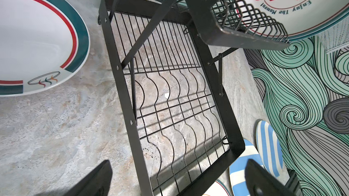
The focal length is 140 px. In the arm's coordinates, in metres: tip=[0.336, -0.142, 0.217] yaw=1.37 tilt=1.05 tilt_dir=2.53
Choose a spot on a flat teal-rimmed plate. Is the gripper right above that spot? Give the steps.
Flat teal-rimmed plate: pixel (26, 40)
Where the gripper would land: (114, 159)
Gap right in the image ≈ -0.168 m
Gap up in the image ≈ 0.166 m
Image right, in the arm's axes = (cos(yaw), sin(yaw)) = (cos(1.37), sin(1.37)) = (0.199, 0.980)
Image up, in the arm's axes = (-sin(yaw), cos(yaw)) = (-0.980, 0.199)
Move = gap right × image right + gap up × image up = -0.168 × (0.199, 0.980) + 0.166 × (-0.980, 0.199) = (-0.196, -0.132) m
Goal = tip + move = (0.336, -0.142) + (-0.196, -0.132) = (0.140, -0.274) m
Length of the move = √((-0.196)² + (-0.132)²) = 0.236 m
Lined up (within 0.02 m)? 0.236 ≥ 0.02, so no
